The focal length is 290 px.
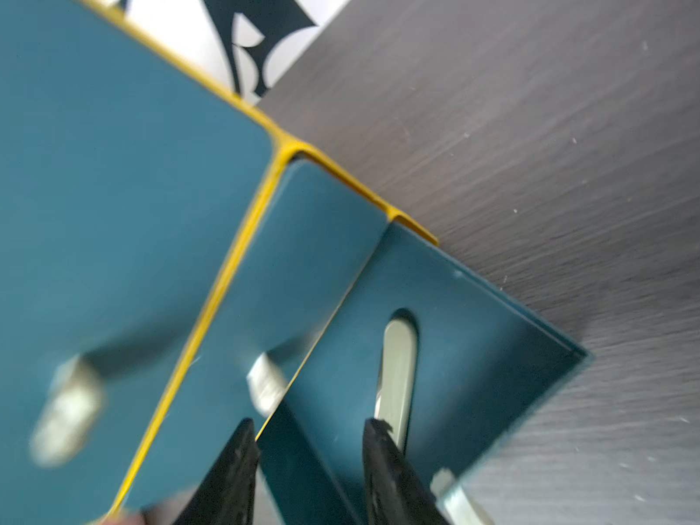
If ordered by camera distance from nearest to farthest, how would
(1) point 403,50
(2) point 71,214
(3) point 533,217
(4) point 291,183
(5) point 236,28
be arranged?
1. (2) point 71,214
2. (4) point 291,183
3. (3) point 533,217
4. (1) point 403,50
5. (5) point 236,28

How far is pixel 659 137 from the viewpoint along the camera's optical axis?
6.63 inches

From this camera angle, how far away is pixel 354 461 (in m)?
0.23

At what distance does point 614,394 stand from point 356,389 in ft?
0.49

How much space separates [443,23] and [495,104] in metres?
0.09

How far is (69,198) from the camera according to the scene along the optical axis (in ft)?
0.19

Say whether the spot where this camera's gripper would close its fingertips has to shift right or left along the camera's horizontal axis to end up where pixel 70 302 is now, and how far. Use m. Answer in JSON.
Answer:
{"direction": "left", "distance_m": 0.063}

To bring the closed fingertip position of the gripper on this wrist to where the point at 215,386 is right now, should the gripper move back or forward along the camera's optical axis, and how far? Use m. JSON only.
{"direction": "forward", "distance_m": 0.032}

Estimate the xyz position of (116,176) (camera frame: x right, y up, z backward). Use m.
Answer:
(-0.054, 0.019, -0.063)

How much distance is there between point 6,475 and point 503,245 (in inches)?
9.81

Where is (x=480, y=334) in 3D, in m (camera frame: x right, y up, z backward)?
(0.080, -0.043, -0.194)

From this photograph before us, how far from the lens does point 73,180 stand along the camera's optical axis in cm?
5.8

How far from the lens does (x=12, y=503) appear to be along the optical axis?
0.290ft

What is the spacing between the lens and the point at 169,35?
330 mm

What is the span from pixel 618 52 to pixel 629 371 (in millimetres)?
162

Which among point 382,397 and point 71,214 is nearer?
point 71,214

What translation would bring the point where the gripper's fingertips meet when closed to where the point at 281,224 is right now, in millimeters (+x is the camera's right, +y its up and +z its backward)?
(-14, 64, -9)

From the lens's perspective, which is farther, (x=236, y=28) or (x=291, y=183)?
(x=236, y=28)

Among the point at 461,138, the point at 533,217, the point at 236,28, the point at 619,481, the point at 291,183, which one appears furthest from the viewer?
the point at 236,28

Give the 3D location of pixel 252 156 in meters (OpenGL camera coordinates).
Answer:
(-0.029, 0.028, -0.082)

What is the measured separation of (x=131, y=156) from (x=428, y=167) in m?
0.21

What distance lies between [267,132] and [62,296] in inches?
2.65

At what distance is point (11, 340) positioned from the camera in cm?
6.5

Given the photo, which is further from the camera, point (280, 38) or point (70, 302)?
point (280, 38)

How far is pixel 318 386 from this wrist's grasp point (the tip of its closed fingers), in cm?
17.0

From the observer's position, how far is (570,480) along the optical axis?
163 millimetres

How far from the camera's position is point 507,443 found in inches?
7.09
